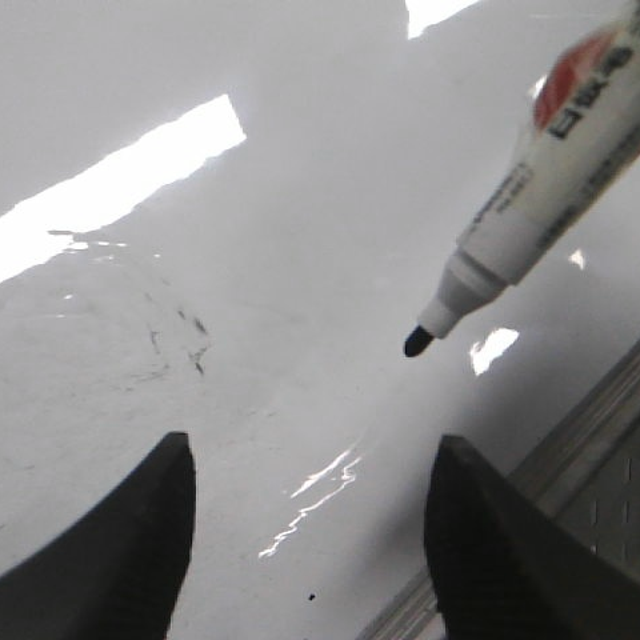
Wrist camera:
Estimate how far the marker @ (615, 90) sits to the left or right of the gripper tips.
right 53 millimetres
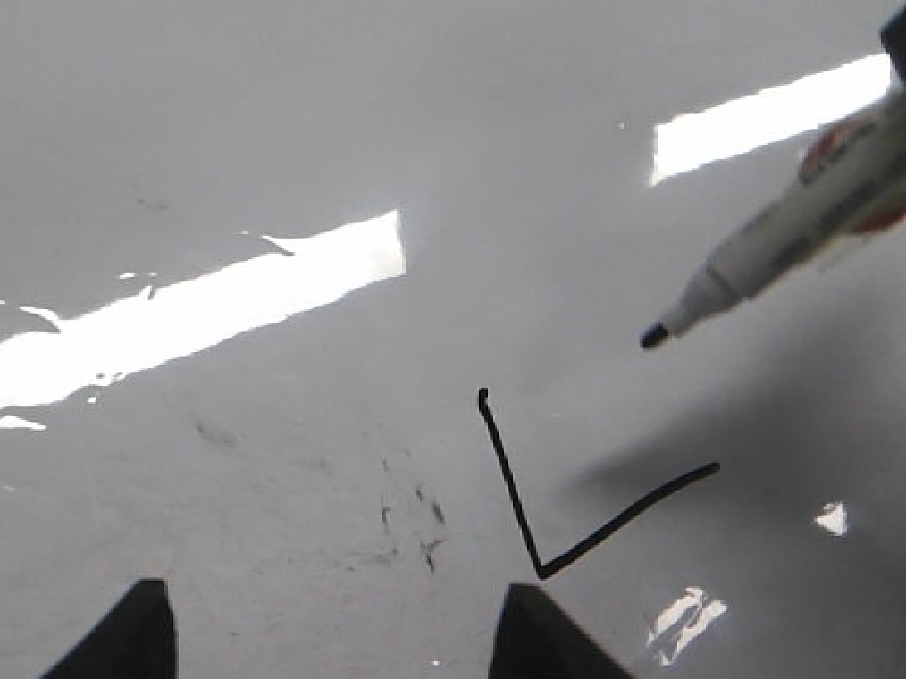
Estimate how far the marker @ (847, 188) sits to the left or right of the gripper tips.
right 112 millimetres
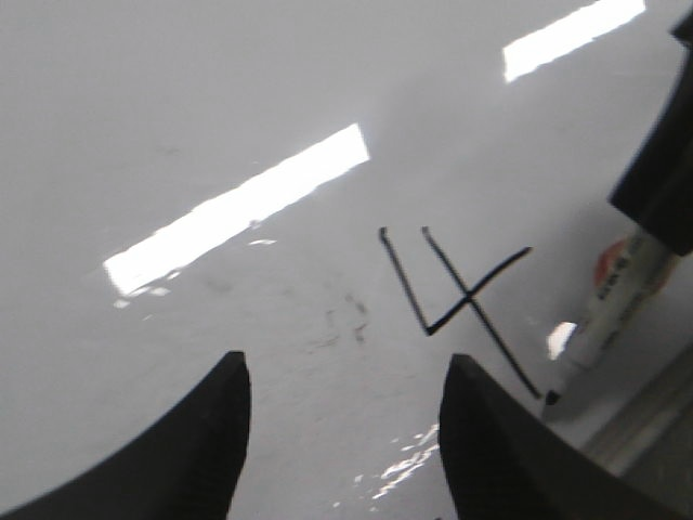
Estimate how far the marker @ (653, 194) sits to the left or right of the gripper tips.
right 110 millimetres
